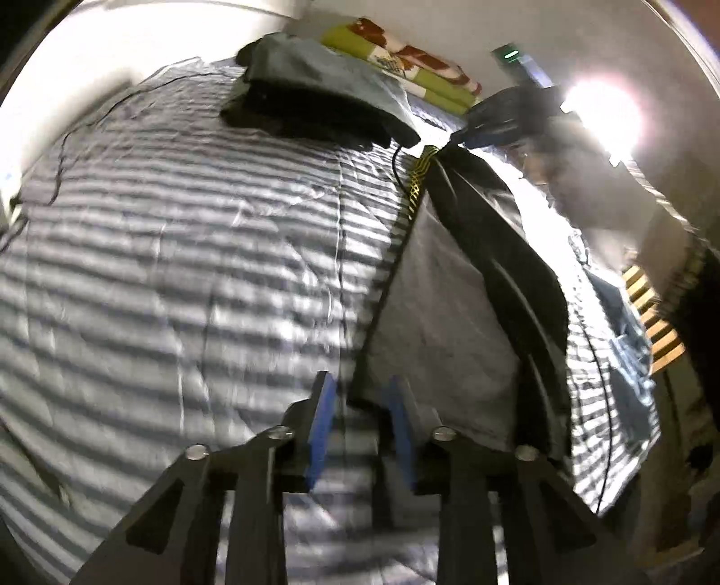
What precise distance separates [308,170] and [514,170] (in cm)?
90.3

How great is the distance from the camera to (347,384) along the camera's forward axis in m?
0.166

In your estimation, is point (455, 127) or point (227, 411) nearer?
point (227, 411)

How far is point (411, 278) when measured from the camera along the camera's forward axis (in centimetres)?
23.1

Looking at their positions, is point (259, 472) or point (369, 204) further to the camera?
point (369, 204)

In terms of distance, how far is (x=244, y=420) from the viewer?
0.426 feet

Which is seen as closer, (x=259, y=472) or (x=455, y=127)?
(x=259, y=472)

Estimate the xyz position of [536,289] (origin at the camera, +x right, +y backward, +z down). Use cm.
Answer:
(18.9, -25.5, -1.8)

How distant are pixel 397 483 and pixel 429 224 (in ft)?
0.808

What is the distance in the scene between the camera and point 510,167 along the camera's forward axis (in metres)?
0.826

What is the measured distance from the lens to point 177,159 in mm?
213

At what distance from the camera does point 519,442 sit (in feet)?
0.606

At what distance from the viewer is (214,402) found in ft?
0.419

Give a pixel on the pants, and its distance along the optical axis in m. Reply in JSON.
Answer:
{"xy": [455, 288], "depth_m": 0.247}

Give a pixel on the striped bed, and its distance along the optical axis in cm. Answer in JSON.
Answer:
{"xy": [180, 270], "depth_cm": 15.9}

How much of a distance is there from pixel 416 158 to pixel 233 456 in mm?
486

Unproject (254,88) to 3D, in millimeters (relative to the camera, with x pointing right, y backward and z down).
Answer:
(-120, -225, -245)

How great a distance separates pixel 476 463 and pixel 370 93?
0.388 metres

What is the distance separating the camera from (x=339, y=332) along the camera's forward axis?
0.184 m
